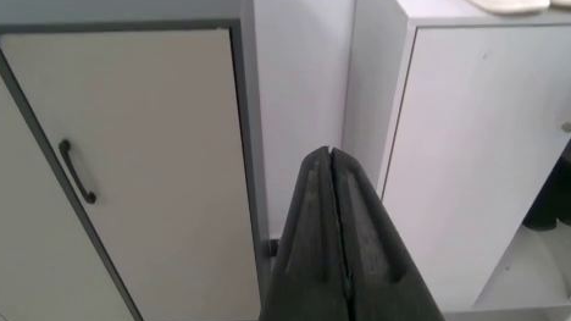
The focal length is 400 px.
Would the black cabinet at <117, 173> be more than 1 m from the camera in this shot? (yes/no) no
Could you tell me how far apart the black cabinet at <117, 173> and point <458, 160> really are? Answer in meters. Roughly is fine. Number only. 0.47
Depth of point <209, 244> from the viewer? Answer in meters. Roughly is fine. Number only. 0.64
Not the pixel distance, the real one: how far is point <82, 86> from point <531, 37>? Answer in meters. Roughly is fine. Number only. 0.52
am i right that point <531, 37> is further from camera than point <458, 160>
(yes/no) no
